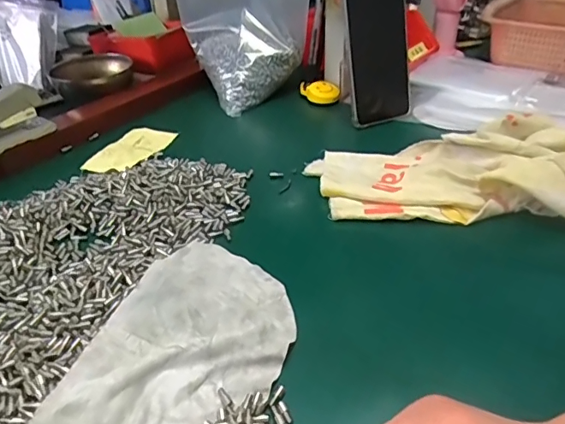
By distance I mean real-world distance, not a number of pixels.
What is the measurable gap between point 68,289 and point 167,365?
11.4cm

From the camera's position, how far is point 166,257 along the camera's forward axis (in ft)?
1.283

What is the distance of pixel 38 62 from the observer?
68.4 centimetres

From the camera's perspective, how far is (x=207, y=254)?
0.407 metres

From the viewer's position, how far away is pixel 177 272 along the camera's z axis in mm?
382

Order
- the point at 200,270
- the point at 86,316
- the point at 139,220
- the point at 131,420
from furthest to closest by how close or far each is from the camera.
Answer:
the point at 139,220 → the point at 200,270 → the point at 86,316 → the point at 131,420

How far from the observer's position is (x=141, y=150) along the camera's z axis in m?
0.570

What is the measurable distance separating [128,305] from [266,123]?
405 mm

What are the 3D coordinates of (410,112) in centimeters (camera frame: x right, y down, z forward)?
(15.7, -12.2, 61.5)

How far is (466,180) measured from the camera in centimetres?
46.1

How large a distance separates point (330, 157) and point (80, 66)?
16.41 inches

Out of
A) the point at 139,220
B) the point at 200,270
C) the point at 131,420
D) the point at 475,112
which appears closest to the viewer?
the point at 131,420

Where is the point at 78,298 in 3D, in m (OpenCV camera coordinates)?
(-0.147, 0.063, 0.361)

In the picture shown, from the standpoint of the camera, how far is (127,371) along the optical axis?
0.976ft

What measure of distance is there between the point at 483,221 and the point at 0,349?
0.376 meters

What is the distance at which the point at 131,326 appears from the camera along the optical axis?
328 millimetres

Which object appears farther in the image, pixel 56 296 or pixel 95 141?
pixel 95 141

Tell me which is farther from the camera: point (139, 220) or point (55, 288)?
point (139, 220)

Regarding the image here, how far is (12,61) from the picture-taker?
692mm

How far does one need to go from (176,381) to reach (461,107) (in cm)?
46.4

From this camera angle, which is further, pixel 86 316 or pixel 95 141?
pixel 95 141

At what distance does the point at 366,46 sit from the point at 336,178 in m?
0.228

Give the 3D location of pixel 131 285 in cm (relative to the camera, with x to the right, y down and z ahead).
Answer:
(-11.2, 5.4, 37.2)
